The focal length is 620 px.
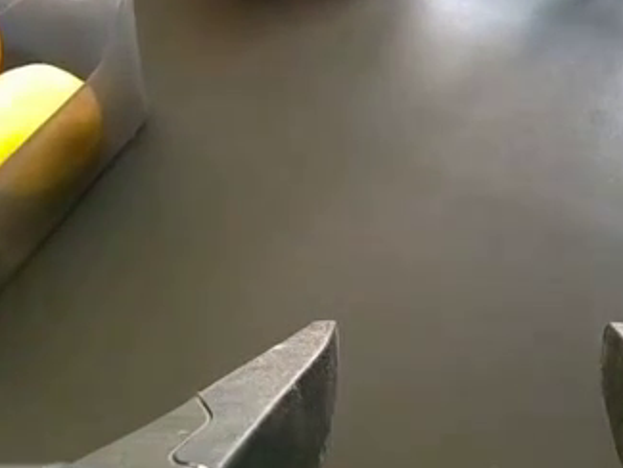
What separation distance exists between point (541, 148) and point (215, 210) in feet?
0.608

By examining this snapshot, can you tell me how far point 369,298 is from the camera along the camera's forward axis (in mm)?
292

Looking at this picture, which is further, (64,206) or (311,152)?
(311,152)

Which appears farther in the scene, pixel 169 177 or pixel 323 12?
pixel 323 12

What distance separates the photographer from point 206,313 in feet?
0.948

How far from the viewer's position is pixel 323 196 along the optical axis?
327 millimetres

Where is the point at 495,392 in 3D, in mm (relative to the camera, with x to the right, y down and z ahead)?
(81, 70, 265)

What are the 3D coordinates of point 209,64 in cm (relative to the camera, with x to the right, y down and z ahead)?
(-5.8, -10.0, 38.3)

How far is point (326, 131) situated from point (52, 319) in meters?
0.165

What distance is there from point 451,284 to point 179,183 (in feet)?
0.483

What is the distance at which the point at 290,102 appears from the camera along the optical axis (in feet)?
1.197

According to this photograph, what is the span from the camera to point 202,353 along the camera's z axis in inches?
10.94

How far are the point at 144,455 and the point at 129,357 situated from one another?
0.732ft

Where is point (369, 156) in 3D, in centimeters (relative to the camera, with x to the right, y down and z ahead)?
(3.3, -4.3, 34.2)

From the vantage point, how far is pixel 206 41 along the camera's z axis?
0.394m

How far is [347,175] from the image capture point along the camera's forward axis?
334 mm

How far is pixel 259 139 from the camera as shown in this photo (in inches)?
13.74

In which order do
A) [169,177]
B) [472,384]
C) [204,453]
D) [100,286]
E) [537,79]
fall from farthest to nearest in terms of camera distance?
[537,79] → [169,177] → [100,286] → [472,384] → [204,453]

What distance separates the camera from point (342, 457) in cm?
25.2

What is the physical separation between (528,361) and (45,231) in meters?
0.229

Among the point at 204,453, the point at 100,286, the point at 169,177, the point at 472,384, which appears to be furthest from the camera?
the point at 169,177

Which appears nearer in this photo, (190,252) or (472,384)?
(472,384)

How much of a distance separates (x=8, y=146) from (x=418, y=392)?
0.670 feet
